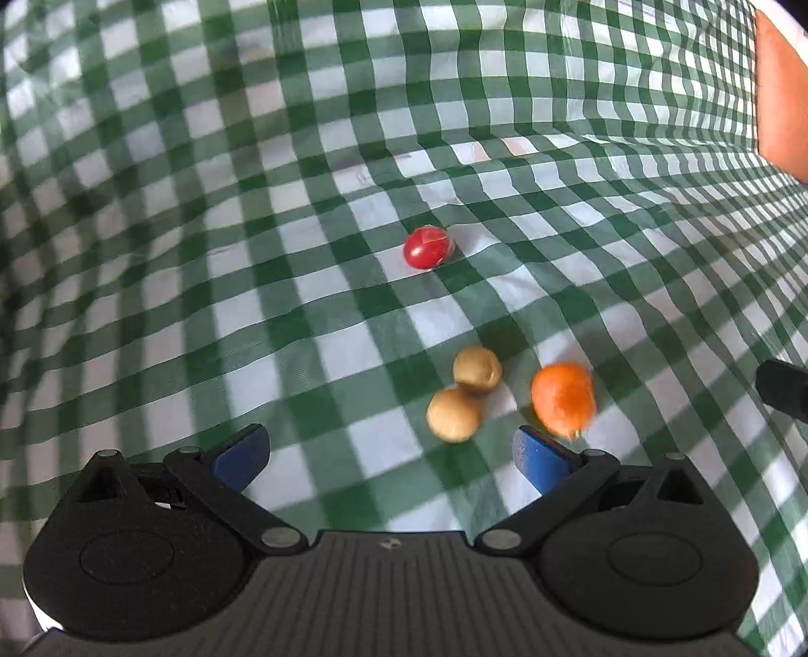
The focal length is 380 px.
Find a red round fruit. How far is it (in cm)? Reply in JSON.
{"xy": [427, 247], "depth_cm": 24.4}
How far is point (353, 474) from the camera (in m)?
0.181
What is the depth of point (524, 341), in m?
0.221
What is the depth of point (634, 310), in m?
0.233
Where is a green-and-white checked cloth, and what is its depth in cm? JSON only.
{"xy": [217, 176], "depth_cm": 30.2}
